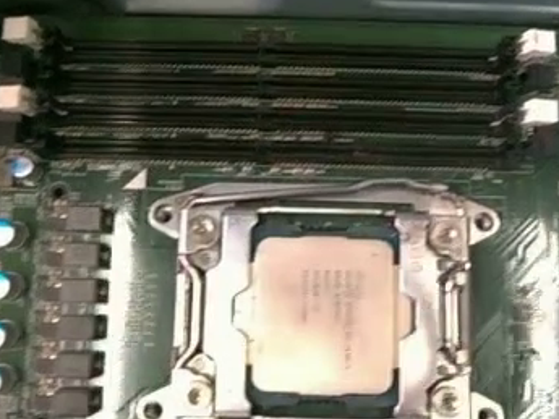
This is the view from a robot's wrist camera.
Point to the metal-framed socket.
=> (324, 201)
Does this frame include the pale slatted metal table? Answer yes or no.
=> No
